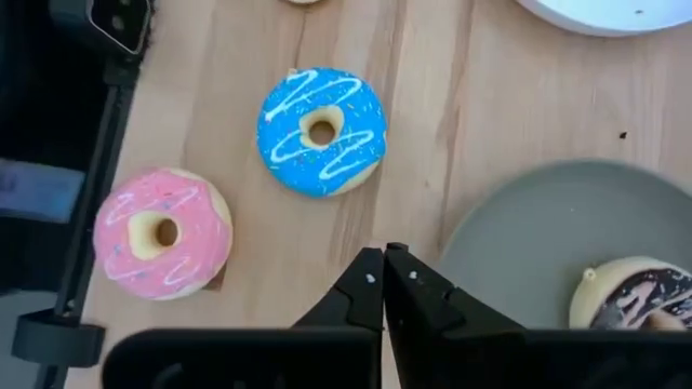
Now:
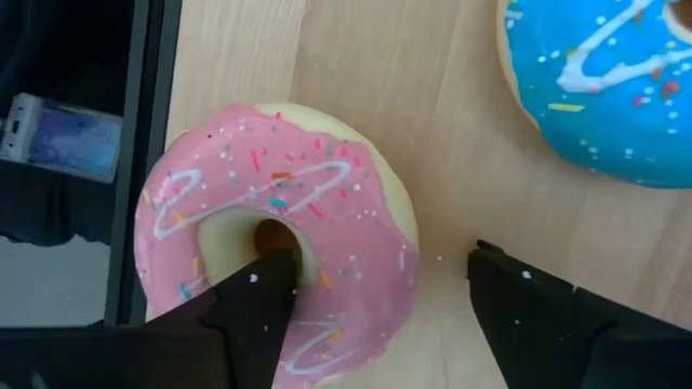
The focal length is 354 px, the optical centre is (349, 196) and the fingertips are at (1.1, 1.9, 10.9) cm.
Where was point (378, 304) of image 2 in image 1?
[208, 245]
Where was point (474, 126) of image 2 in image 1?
[259, 178]
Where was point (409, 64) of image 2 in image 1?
[232, 152]
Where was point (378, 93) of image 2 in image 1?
[220, 163]
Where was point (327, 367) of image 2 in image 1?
[185, 279]
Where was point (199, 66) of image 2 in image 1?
[136, 151]
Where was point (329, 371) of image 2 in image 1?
[187, 281]
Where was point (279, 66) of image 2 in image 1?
[174, 152]
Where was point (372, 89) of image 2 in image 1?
[217, 162]
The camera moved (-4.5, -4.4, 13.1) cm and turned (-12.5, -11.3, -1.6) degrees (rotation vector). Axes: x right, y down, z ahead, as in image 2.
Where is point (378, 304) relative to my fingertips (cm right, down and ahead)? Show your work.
In image 1: (208, 245)
Lens distortion: small
Corrected for the turn = (208, 245) rotated by (12.5, 11.3, 1.6) degrees = (284, 164)
Parallax in y = 164 − 304 = -140 px
Pixels from centre = 164 − 196 = -32 px
Depth = (focal length × move down − pixels from centre × move ahead) ÷ parallax = (354 × (-4.4) − (-32) × 13.1) ÷ (-140) = (-1557.6 − (-419.2)) ÷ (-140) = -1138.4 ÷ (-140) = 8.1 cm
Right of the camera = (x − centre x) × depth ÷ focal length = (378 − 349) × 8.1 ÷ 354 = 0.7 cm
Down from the camera = (y − centre y) × depth ÷ focal length = (304 − 196) × 8.1 ÷ 354 = 2.5 cm
Offset = (right, down, depth) − fingertips = (0.7, 2.5, 8.1) − (1.1, 1.9, 10.9) = (-0.4, 0.6, -2.8) cm
Is that point where the fingertips would close? maybe
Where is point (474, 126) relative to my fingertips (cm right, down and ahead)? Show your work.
In image 1: (259, 178)
Lens distortion: small
Corrected for the turn = (259, 178) rotated by (12.5, 11.3, 1.6) degrees = (331, 98)
Parallax in x = 331 − 474 = -143 px
Pixels from centre = 331 − 349 = -18 px
Depth = (focal length × move right − pixels from centre × move ahead) ÷ parallax = (354 × (-4.5) − (-18) × 13.1) ÷ (-143) = (-1593 − (-235.8)) ÷ (-143) = -1357.2 ÷ (-143) = 9.5 cm
Right of the camera = (x − centre x) × depth ÷ focal length = (474 − 349) × 9.5 ÷ 354 = 3.4 cm
Down from the camera = (y − centre y) × depth ÷ focal length = (126 − 196) × 9.5 ÷ 354 = -1.9 cm
Offset = (right, down, depth) − fingertips = (3.4, -1.9, 9.5) − (1.1, 1.9, 10.9) = (2.3, -3.8, -1.4) cm
Is that point where the fingertips would close? no
